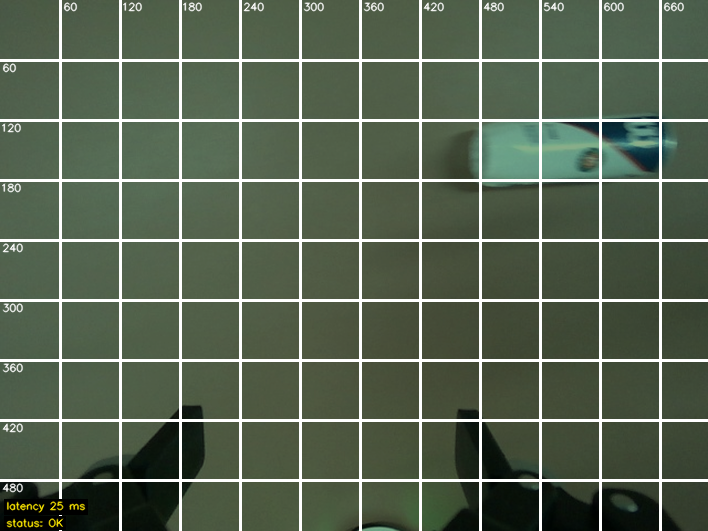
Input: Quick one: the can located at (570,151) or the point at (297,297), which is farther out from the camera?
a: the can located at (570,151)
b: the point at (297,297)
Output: b
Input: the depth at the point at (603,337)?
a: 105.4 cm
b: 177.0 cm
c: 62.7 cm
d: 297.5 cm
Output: c
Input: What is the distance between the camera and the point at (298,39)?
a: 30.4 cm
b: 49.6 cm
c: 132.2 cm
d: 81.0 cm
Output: b
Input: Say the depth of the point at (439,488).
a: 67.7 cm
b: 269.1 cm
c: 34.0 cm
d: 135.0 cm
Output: a
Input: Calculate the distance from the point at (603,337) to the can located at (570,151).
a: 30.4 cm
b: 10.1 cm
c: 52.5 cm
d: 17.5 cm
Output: a
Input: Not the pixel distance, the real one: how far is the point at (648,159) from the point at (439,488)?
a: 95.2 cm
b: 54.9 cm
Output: b
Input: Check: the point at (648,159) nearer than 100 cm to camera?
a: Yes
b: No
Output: a
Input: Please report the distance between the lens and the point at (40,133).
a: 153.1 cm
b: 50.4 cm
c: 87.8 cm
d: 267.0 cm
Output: b
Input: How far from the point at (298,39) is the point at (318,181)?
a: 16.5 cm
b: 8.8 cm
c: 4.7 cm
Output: a
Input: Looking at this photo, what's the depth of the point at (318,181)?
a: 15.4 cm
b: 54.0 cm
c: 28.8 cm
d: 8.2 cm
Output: b
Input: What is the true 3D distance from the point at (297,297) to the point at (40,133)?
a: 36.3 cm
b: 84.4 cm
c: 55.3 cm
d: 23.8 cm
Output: a
